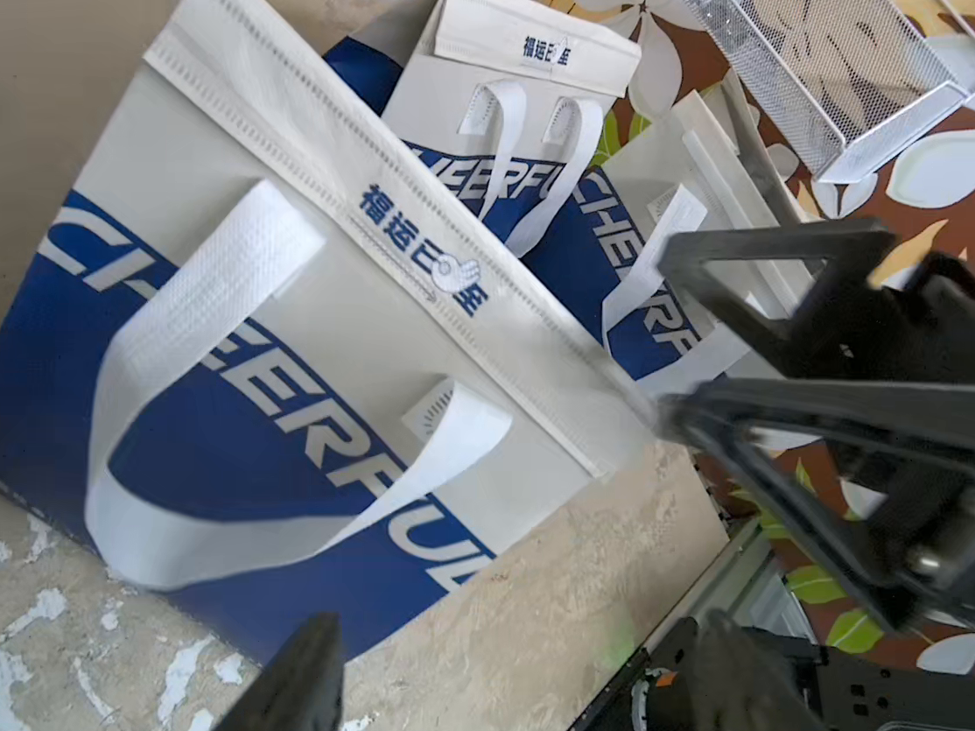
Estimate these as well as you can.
Query: Does the end effector have to travel left to line up with the bag at (x=289, y=395)?
Result: Yep
Query: Does the end effector have to travel left to line up with the white handle strap at (x=592, y=114)?
Result: Nope
Query: After going 20 centimetres forward, am I still short of the bag at (x=289, y=395)?
Result: Nope
Query: If I want the jaws centered on the white handle strap at (x=592, y=114) vertically in the wrist view, how far up or down do I go?
Result: Up 2.2 centimetres
